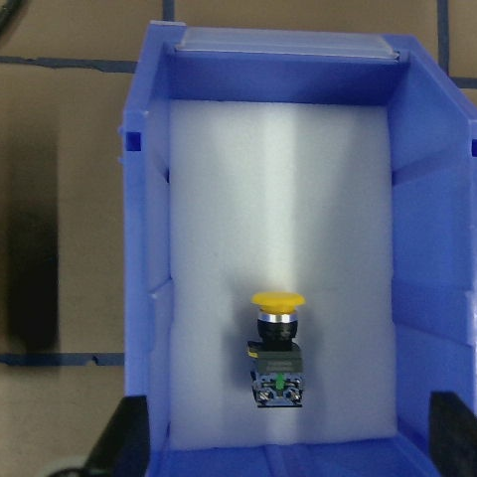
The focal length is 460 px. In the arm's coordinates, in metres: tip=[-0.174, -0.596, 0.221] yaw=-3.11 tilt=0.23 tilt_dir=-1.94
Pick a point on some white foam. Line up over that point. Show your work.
White foam: at (282, 188)
Going straight down, the gripper lands at: (247, 340)
Error right in the picture ≈ 0.030 m
Error up in the picture ≈ 0.116 m
Picture right, in the arm's axes = (cos(yaw), sin(yaw)) = (cos(-3.11), sin(-3.11)) = (-1.000, -0.032)
Picture up, in the arm's axes = (-sin(yaw), cos(yaw)) = (0.032, -1.000)
Move = error right * picture right + error up * picture up = 0.030 * (-1.000, -0.032) + 0.116 * (0.032, -1.000) = (-0.026, -0.117) m
Target = tip + move = (-0.174, -0.596) + (-0.026, -0.117) = (-0.200, -0.713) m
Length of the move = sqrt((-0.026)^2 + (-0.117)^2) = 0.120 m
Lined up before the move (within 0.02 m)? 0.120 >= 0.02, so no
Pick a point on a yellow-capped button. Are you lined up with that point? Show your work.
Yellow-capped button: at (273, 302)
Going straight down, the gripper lands at: (247, 340)
Error right in the picture ≈ 0.018 m
Error up in the picture ≈ 0.028 m
Picture right, in the arm's axes = (cos(yaw), sin(yaw)) = (cos(-3.11), sin(-3.11)) = (-1.000, -0.032)
Picture up, in the arm's axes = (-sin(yaw), cos(yaw)) = (0.032, -1.000)
Move = error right * picture right + error up * picture up = 0.018 * (-1.000, -0.032) + 0.028 * (0.032, -1.000) = (-0.017, -0.029) m
Target = tip + move = (-0.174, -0.596) + (-0.017, -0.029) = (-0.191, -0.625) m
Length of the move = sqrt((-0.017)^2 + (-0.029)^2) = 0.034 m
Lined up (within 0.02 m)? 0.034 >= 0.02, so no
